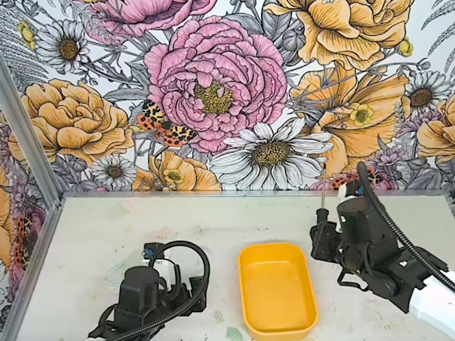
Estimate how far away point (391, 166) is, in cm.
121.7
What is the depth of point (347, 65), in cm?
98.3
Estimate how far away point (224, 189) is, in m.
1.277
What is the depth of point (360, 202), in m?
0.626
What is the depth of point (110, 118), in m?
1.087
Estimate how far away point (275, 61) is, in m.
0.977
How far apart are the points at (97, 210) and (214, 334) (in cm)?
51.6
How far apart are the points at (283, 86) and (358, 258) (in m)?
0.555
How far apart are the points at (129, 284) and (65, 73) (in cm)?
59.8
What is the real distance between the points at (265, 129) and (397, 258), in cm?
63.1
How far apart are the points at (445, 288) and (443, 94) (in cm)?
69.6
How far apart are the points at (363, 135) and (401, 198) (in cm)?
24.7
